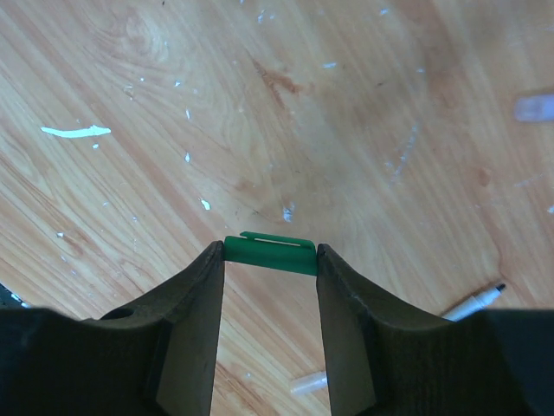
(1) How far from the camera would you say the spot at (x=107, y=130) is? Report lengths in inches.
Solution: 6.4 in
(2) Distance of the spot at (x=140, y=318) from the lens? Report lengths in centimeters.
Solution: 6.8 cm
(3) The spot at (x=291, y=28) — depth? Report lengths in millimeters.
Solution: 141 mm
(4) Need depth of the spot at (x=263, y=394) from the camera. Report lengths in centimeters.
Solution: 23.5 cm
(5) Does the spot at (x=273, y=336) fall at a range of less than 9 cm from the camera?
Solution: no
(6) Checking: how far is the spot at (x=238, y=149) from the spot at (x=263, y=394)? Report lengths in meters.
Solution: 0.176 m
